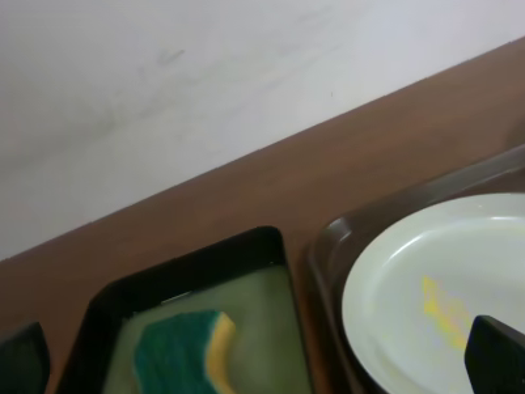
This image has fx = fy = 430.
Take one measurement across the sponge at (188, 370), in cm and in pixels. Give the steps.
Actual size ≈ 6.3 cm
Edge pixels: (136, 374), (224, 368)
Size in the image = √((224 − 136)² + (374 − 368)²) = 88 px
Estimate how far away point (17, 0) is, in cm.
51.5
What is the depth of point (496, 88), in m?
0.52
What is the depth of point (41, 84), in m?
0.56
